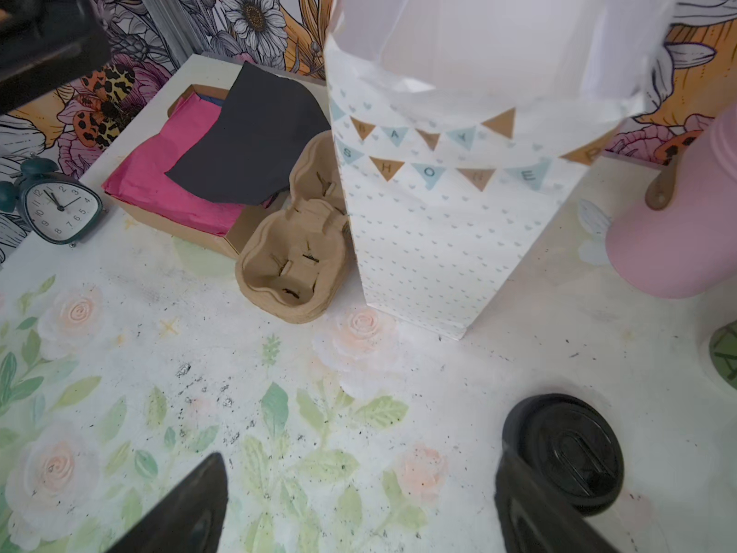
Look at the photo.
Query: In this frame, does nudging the black lid right put more distance between it and the gripper?
Result: Yes.
Query: To bring the black lid to the cup, is the motion to the right or to the left in the image?
Result: Right.
Query: If the black lid is your reference, is the cup up or down in this image?
Result: Up.
Query: Would the fingertips go beyond being level with the cup if the gripper moved 4 inches the way it points?
Result: No.
